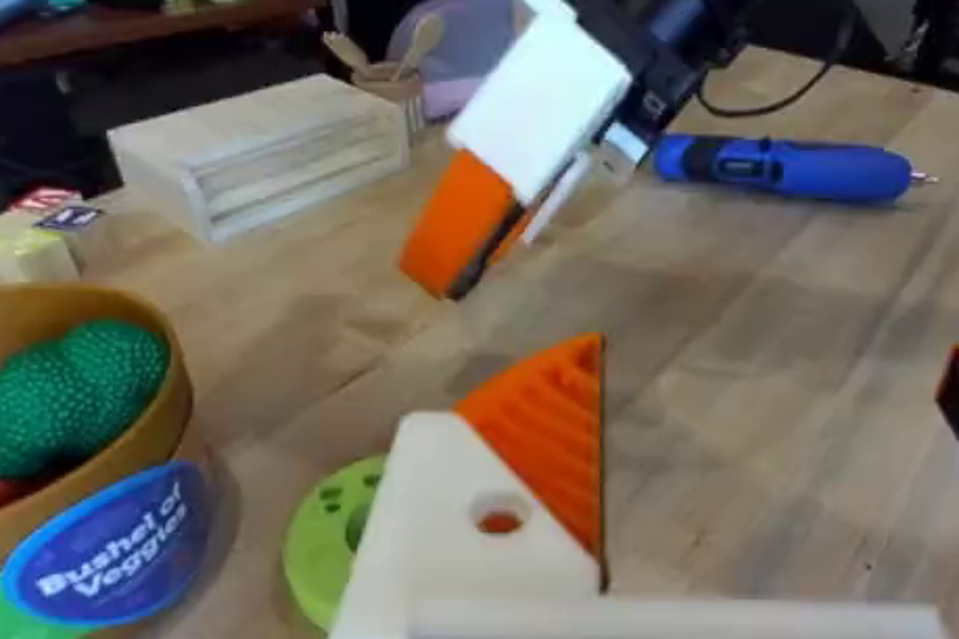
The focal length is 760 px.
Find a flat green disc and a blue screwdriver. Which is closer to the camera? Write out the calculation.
Flat green disc: pixel (331, 543), depth ≈ 31.8 cm
Blue screwdriver: pixel (778, 163), depth ≈ 61.4 cm
Comparison: 31.8 < 61.4
Closer to the camera: flat green disc
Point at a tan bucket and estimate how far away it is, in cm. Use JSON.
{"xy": [101, 556], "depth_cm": 26.1}
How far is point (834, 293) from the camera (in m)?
0.522
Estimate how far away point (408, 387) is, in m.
0.428
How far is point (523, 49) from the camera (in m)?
0.268
